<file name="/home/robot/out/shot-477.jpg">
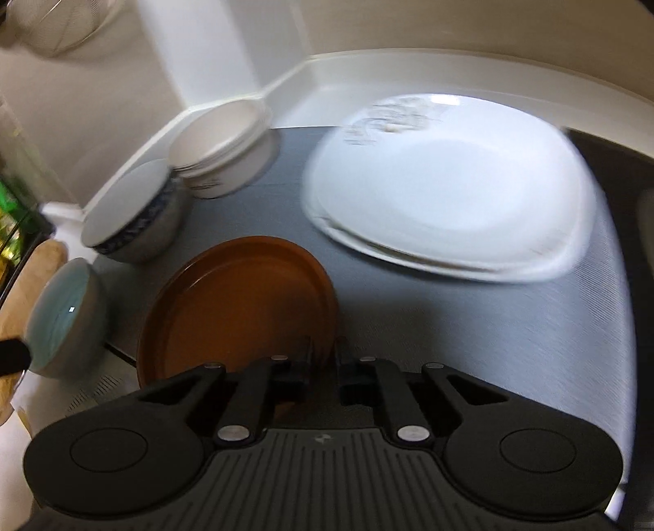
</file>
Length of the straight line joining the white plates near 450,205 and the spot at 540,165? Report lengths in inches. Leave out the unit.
3.8
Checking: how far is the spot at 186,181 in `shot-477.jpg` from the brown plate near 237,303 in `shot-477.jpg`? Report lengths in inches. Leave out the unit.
6.7
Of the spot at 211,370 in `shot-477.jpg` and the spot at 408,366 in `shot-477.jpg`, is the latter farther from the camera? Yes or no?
yes
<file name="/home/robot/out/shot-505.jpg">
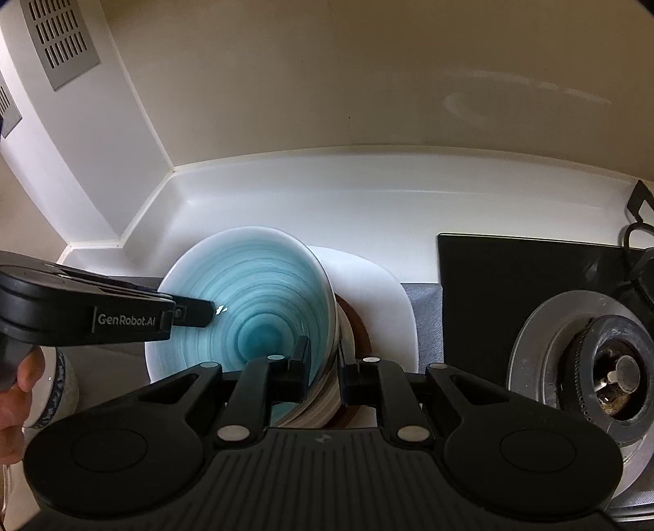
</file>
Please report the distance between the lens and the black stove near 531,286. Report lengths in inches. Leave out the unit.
9.9
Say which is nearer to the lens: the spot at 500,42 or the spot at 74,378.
spot at 500,42
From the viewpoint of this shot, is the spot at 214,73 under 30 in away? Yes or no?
yes
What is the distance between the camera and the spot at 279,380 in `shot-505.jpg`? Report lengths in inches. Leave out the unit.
3.5
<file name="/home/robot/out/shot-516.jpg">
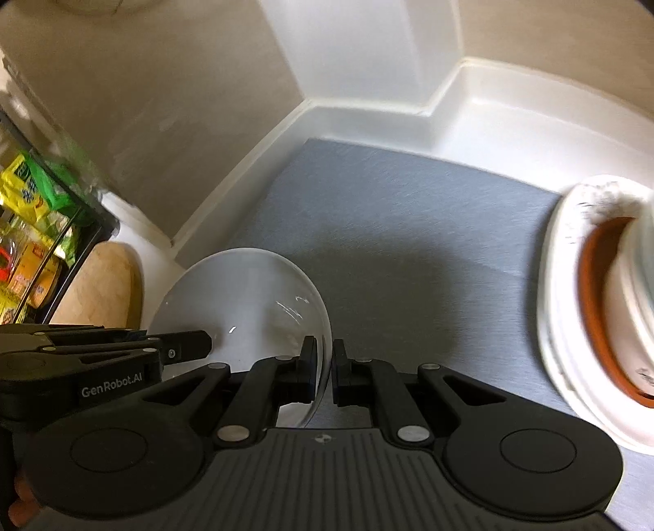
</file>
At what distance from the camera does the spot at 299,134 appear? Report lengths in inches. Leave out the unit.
12.4
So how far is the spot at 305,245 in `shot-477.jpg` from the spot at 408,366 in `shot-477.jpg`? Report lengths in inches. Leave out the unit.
4.6
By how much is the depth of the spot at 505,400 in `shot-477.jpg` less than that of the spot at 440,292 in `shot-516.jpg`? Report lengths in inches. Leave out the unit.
5.8
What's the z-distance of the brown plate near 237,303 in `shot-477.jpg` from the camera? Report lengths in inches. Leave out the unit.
7.2
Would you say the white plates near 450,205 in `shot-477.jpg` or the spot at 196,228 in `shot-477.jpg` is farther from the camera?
spot at 196,228 in `shot-477.jpg`
